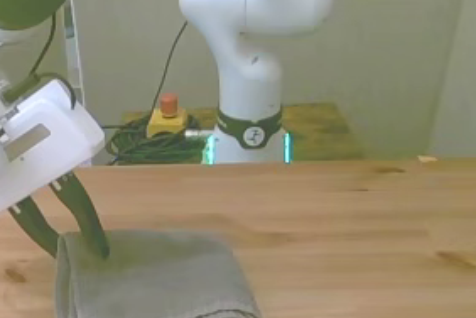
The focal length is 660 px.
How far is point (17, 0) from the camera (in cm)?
56.9
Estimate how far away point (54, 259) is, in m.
0.73
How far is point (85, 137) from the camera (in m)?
0.63
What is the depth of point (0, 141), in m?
0.66
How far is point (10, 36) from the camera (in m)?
0.65
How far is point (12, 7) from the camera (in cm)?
57.3
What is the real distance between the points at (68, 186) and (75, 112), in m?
0.08
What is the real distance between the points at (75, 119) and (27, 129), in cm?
5.1
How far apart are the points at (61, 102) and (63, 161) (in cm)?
5.8
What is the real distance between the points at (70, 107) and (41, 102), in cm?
2.8
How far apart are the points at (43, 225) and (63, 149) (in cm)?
11.9
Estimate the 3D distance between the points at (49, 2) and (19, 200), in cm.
21.9
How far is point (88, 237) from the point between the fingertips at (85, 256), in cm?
3.7
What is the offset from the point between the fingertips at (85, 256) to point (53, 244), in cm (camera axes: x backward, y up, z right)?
-0.4, 1.3, -3.6
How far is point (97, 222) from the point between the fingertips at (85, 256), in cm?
4.6
